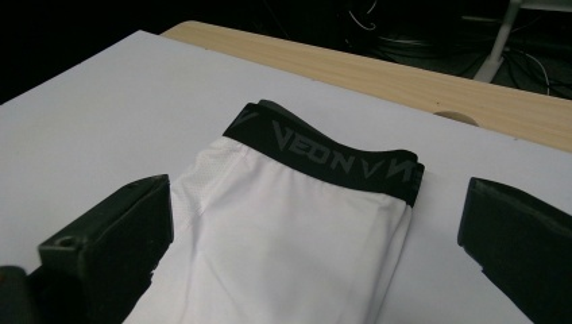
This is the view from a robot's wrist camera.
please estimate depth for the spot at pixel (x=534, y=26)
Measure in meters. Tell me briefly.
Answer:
The distance between the lens and the spot at pixel (x=534, y=26) is 1.298 m.
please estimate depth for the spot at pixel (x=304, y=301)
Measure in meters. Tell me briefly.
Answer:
The distance between the lens and the spot at pixel (x=304, y=301) is 0.173 m.
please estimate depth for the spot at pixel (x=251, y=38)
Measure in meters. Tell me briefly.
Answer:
The distance between the lens and the spot at pixel (x=251, y=38) is 0.488 m.
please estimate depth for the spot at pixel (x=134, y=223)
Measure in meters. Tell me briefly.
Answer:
The distance between the lens and the spot at pixel (x=134, y=223) is 0.066 m.
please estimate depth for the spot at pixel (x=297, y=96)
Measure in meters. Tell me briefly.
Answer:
The distance between the lens and the spot at pixel (x=297, y=96) is 0.316 m.
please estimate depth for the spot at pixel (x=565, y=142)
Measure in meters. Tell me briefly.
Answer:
The distance between the lens and the spot at pixel (x=565, y=142) is 0.240 m.
